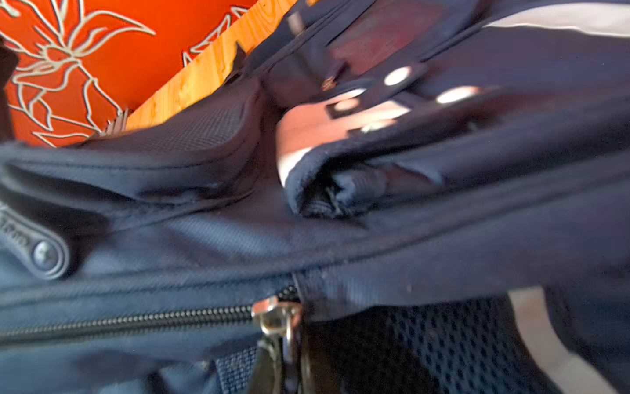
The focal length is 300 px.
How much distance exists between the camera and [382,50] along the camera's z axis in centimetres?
23.4

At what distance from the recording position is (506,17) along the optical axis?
0.659ft

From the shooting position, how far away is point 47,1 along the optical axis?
445 millimetres

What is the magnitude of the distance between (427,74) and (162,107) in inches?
19.55

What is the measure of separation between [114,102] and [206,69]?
0.269m

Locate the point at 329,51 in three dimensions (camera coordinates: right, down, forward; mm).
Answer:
(13, -129, 269)

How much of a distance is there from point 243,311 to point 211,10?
1.993ft

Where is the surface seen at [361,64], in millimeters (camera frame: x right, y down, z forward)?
(38, -103, 238)

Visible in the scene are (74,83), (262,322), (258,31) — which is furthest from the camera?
(74,83)

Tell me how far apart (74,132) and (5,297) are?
0.720 m

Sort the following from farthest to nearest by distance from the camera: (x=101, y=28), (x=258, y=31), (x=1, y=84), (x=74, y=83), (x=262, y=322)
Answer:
(x=74, y=83) > (x=101, y=28) > (x=258, y=31) > (x=1, y=84) > (x=262, y=322)

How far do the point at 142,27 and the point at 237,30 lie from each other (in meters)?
0.198

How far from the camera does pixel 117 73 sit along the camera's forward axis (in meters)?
0.563

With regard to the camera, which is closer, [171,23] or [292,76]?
[292,76]

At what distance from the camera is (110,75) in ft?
1.844

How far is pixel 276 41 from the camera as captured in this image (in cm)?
31.9

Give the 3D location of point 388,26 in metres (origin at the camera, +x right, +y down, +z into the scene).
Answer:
(0.062, -0.136, 0.245)

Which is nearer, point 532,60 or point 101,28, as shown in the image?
point 532,60

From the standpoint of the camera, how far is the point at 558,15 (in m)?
0.180

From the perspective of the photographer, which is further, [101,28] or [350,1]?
[101,28]

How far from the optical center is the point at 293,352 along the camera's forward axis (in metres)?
0.083

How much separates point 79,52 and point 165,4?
0.630 ft

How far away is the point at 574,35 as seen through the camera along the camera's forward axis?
6.63 inches
